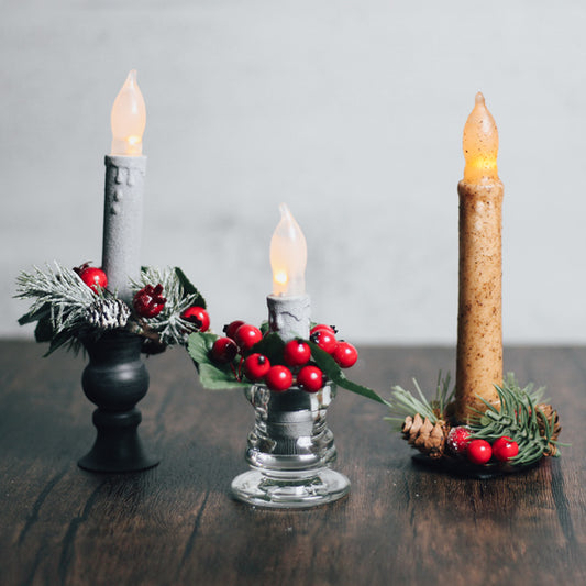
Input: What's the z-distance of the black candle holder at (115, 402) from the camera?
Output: Maybe 66.0 centimeters.
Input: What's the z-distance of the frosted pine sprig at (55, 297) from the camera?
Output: Maybe 63.7 centimeters.
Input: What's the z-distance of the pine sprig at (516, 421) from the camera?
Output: Maybe 65.9 centimeters.
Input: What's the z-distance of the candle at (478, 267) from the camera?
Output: Maybe 65.7 centimeters.
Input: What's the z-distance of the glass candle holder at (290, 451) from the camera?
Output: Maybe 61.4 centimeters.
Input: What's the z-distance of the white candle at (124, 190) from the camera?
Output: Maybe 65.4 centimeters.
